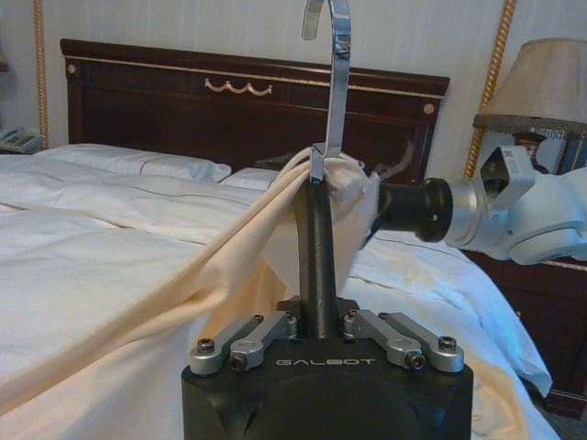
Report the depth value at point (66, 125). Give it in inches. Approximately 80.6 in.
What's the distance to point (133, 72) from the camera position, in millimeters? Point (133, 72) sits about 1852 mm away.
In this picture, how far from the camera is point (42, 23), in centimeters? Its depth is about 194.2 cm.
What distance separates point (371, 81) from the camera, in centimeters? Point (371, 81) sits about 166.0 cm away.
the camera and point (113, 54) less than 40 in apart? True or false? false
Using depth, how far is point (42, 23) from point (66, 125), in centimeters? roughly 53.5 cm
